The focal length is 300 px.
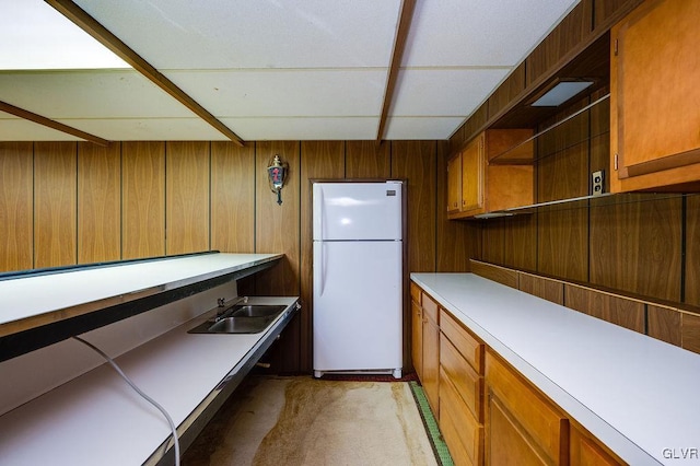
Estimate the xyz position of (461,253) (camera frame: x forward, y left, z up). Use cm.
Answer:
(297, -110, -20)

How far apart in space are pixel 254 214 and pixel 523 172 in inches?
92.8

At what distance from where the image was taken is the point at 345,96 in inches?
78.7

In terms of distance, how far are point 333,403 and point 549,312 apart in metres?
1.76

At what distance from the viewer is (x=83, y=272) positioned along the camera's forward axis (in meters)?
1.40

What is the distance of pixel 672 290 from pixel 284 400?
2.48m

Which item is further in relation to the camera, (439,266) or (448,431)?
(439,266)

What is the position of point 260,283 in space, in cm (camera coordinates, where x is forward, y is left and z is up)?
(295, 88, -50)

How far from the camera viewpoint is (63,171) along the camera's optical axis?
3.02 metres

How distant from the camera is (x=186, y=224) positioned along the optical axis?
3004 millimetres

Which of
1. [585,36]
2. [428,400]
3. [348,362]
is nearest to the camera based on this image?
[585,36]

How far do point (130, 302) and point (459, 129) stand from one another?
264 cm

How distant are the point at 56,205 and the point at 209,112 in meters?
2.13

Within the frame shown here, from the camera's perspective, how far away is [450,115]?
2350 mm

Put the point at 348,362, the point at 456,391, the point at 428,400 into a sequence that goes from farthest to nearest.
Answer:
the point at 348,362, the point at 428,400, the point at 456,391

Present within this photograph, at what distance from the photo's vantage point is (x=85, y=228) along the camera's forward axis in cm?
302

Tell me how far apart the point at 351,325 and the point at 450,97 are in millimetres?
2065

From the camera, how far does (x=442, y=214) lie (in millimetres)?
2979

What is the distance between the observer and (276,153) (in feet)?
9.79

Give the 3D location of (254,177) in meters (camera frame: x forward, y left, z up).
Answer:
(2.99, 0.96, 0.55)

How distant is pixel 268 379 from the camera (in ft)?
9.25

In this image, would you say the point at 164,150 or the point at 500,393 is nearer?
the point at 500,393

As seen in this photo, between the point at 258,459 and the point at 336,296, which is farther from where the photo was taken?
the point at 336,296
